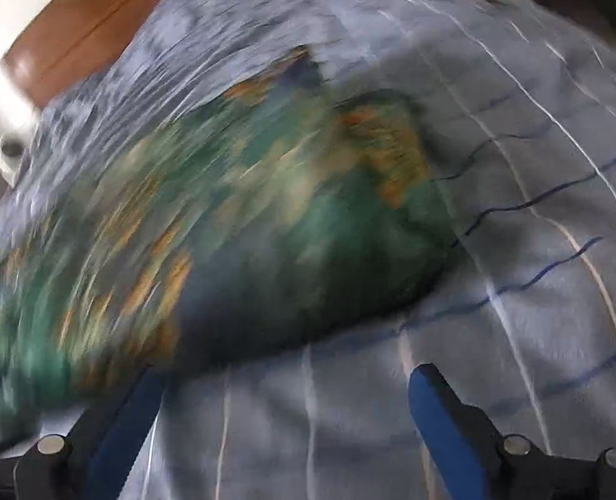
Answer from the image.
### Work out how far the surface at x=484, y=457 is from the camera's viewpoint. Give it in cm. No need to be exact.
It's about 7 cm away.

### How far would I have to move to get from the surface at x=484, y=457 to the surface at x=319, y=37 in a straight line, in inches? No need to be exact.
My estimate is 23 in.

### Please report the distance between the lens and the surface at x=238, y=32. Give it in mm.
It's 846 mm away.

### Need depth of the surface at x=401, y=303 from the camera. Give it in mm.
175 mm.

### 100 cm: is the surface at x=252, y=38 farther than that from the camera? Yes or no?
No.

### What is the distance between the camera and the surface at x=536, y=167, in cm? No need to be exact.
That's 19 cm.

